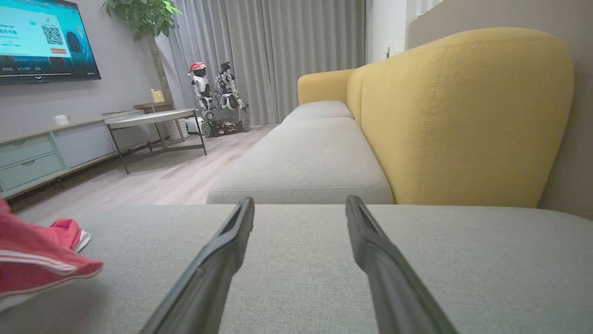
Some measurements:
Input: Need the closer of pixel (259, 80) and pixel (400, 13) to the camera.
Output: Pixel (400, 13)
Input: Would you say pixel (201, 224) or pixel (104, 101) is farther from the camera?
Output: Pixel (104, 101)
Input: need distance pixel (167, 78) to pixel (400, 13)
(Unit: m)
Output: About 3.20 m
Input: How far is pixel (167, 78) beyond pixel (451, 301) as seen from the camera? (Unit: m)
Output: About 3.10 m
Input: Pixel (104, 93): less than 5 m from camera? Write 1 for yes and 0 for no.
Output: 1
